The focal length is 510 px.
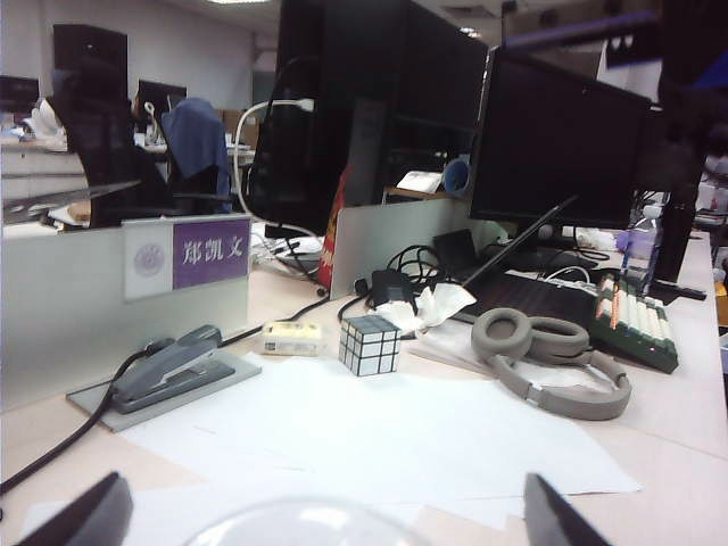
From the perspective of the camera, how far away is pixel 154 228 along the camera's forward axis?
568 millimetres

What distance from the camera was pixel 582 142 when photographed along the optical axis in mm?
1320

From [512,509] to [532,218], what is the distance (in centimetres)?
97.5

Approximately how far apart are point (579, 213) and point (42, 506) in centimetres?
132.6

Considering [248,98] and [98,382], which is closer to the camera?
[98,382]

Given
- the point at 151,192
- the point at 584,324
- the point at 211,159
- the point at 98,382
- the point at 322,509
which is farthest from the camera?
the point at 211,159

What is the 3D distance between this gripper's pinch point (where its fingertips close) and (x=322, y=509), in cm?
34.6

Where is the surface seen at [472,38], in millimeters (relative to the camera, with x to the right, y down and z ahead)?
(258, -616, 1353)

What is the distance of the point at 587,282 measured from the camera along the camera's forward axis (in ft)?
3.838

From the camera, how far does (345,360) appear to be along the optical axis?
0.659 meters

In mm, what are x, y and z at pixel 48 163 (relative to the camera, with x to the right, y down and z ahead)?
(-1858, -635, 2962)

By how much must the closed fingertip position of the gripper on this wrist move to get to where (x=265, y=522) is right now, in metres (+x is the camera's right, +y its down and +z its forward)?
(-0.071, 0.147, 0.292)

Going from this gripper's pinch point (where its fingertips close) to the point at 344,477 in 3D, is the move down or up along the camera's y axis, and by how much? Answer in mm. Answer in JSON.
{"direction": "down", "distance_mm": 137}

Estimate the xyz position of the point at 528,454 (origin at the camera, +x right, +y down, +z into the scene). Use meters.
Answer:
(0.152, 0.177, 0.509)

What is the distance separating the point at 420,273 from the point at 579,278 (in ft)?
1.466

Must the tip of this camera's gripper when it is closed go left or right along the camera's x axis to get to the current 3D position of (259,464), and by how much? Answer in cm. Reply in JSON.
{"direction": "left", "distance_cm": 9.0}

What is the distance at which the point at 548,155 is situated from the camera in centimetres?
126.9

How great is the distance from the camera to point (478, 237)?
1.400 meters

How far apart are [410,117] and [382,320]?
68.1cm

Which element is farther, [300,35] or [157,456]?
[300,35]

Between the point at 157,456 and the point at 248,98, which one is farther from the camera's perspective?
the point at 248,98

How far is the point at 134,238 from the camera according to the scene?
1.809 feet

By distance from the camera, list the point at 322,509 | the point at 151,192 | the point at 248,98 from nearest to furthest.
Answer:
the point at 322,509
the point at 151,192
the point at 248,98

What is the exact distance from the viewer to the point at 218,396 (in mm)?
556

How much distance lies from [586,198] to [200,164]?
2312 mm

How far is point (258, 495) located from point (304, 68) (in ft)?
2.555

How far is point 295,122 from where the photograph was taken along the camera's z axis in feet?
3.205
